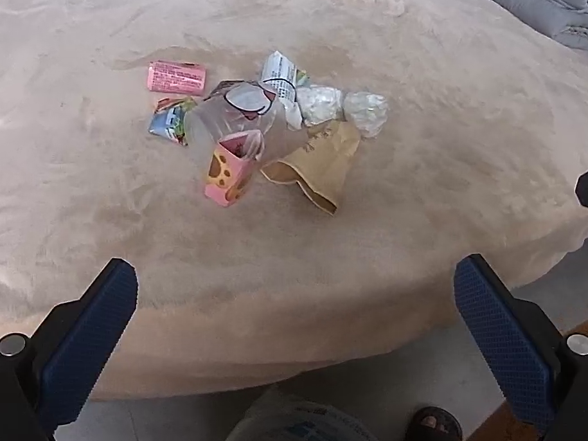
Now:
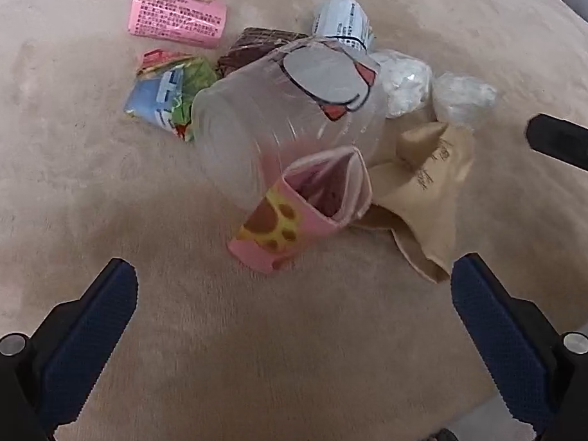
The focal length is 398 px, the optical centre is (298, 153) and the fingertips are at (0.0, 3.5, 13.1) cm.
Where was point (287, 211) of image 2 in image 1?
[223, 159]
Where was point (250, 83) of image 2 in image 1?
[209, 105]
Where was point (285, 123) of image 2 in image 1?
[224, 123]
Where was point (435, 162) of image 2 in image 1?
[316, 138]
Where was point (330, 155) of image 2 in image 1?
[244, 133]
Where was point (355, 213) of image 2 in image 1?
[254, 156]
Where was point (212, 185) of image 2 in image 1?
[195, 164]
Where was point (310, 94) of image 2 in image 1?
[237, 108]
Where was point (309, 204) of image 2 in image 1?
[232, 153]
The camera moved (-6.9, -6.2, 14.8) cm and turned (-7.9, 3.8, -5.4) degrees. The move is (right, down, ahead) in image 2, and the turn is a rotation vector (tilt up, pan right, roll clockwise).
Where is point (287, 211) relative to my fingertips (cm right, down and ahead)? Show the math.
In image 1: (223, 159)
Lens distortion: small
With the camera's turn undone = (223, 159) rotated by (7.9, -3.8, 5.4) degrees = (197, 95)
Disparity in y = 95 - 211 = -116 px
Pixels from centre = 95 - 153 = -58 px
Depth = (focal length * move down - pixels from centre * move ahead) / disparity = (398 * (-6.2) - (-58) * 14.8) / (-116) = (-2467.6 - (-858.4)) / (-116) = -1609.2 / (-116) = 13.9 cm
Right of the camera = (x - centre x) * depth / focal length = (287 - 298) * 13.9 / 398 = -0.4 cm
Down from the camera = (y - centre y) * depth / focal length = (211 - 153) * 13.9 / 398 = 2.0 cm
Offset = (right, down, depth) - fingertips = (-0.4, 2.0, 13.9) - (0.0, 3.5, 13.1) = (-0.4, -1.5, 0.8) cm
Between the fingers? maybe
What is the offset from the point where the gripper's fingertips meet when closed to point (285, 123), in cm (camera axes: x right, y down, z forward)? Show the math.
In image 1: (224, 123)
Lens distortion: small
With the camera's turn undone = (224, 123) rotated by (7.9, -3.8, 5.4) degrees = (200, 58)
Disparity in x = 200 - 285 = -85 px
Pixels from centre = 200 - 298 = -98 px
Depth = (focal length * move right - pixels from centre * move ahead) / disparity = (398 * (-6.9) - (-98) * 14.8) / (-85) = (-2746.2 - (-1450.4)) / (-85) = -1295.8 / (-85) = 15.2 cm
Right of the camera = (x - centre x) * depth / focal length = (285 - 298) * 15.2 / 398 = -0.5 cm
Down from the camera = (y - centre y) * depth / focal length = (123 - 153) * 15.2 / 398 = -1.1 cm
Offset = (right, down, depth) - fingertips = (-0.5, -1.1, 15.2) - (0.0, 3.5, 13.1) = (-0.5, -4.6, 2.1) cm
Between the fingers? no
